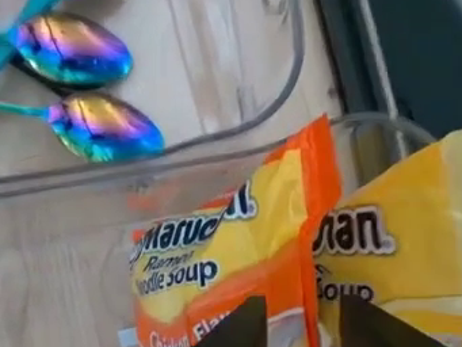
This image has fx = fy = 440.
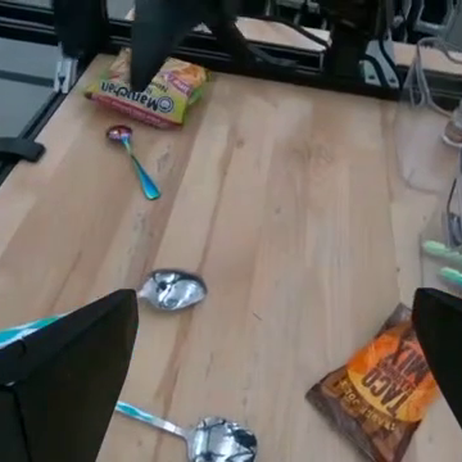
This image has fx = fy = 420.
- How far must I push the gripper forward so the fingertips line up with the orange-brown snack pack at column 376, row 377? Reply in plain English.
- Depth-wise, along the approach, the orange-brown snack pack at column 376, row 377 lies in front of the fingers by 165 millimeters.
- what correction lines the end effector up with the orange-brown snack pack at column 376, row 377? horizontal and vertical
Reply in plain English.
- The sideways and vertical offset from the gripper's axis to the orange-brown snack pack at column 376, row 377 is 100 millimeters to the right and 161 millimeters down.
